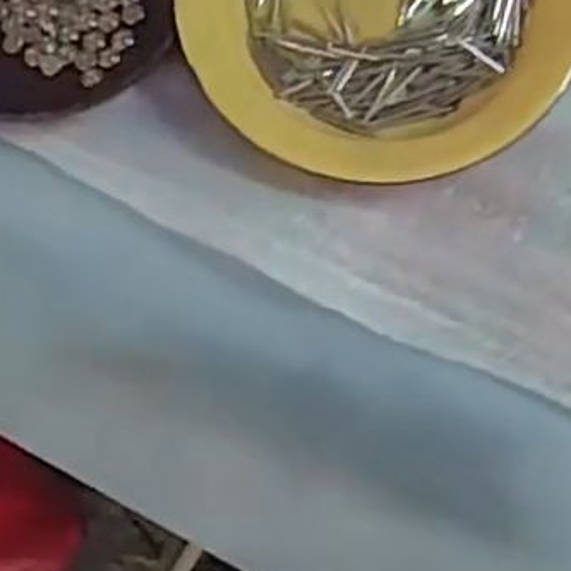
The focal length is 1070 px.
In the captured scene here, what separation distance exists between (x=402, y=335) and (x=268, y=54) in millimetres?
106

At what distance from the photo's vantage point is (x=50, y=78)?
361mm

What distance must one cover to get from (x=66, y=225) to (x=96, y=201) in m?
0.013

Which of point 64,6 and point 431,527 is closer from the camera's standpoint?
point 431,527

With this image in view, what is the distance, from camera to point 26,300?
0.348m

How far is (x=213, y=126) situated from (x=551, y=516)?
0.161 meters

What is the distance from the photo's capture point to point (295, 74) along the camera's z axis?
1.184ft

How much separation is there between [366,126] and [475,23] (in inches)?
2.00

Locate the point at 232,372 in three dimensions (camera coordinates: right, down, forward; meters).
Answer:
(-0.017, 0.027, 0.335)

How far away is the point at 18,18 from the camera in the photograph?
365mm

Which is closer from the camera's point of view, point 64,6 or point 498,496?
point 498,496

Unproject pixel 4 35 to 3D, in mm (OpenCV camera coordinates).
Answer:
(-98, -87, 364)

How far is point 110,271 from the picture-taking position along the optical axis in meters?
0.345

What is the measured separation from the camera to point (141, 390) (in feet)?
1.105

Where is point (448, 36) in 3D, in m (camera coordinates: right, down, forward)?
(0.055, -0.084, 0.359)

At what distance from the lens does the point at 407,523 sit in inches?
13.10

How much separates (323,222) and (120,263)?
68 millimetres

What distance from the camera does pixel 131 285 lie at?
1.125ft

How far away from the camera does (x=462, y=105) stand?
1.168 feet

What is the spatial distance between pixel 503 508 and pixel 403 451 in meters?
0.033
